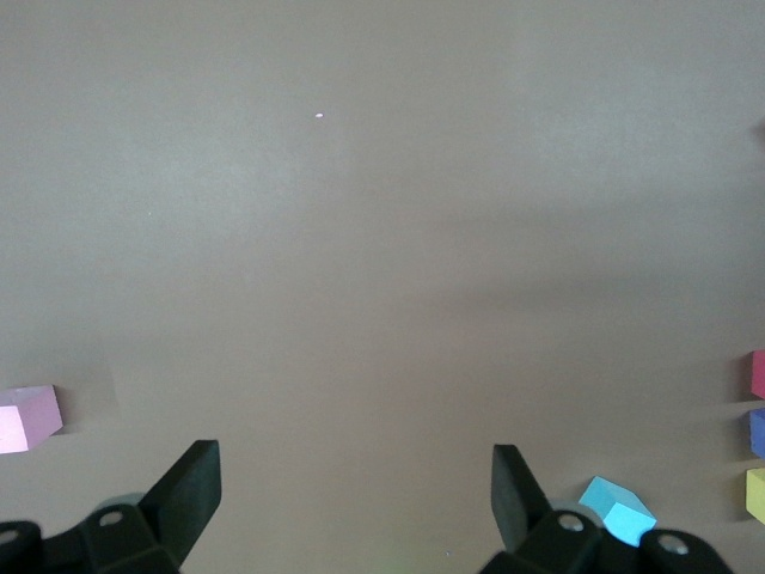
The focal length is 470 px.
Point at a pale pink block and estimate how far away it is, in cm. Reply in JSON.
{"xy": [30, 415], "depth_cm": 55.9}
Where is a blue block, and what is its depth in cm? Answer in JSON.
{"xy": [625, 517], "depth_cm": 58.2}
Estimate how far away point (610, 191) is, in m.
0.557
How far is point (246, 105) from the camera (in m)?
0.531
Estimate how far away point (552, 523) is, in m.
0.105
